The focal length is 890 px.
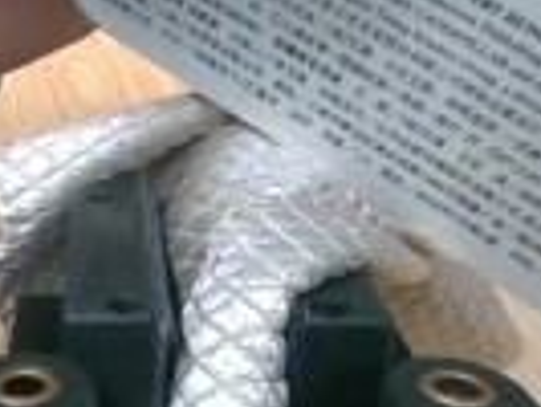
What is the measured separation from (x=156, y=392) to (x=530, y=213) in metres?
0.04

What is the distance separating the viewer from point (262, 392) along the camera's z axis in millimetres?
81

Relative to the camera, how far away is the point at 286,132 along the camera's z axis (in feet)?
0.29

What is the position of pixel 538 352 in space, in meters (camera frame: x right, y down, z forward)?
(0.062, 0.035, 0.224)

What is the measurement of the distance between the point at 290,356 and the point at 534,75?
32 millimetres

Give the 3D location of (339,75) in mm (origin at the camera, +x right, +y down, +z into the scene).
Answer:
(6, -12, 83)

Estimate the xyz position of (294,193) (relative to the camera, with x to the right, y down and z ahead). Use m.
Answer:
(0.002, -0.001, 0.095)

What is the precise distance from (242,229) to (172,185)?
13mm

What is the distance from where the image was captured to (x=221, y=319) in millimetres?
84

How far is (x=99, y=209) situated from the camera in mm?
95

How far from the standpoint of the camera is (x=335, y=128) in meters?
0.09

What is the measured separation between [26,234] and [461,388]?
0.05 m

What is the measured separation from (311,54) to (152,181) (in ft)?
0.10

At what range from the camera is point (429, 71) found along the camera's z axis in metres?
0.08

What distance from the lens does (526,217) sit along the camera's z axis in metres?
0.08

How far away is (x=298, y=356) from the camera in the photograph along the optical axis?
0.266 ft

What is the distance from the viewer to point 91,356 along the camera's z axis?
0.248ft
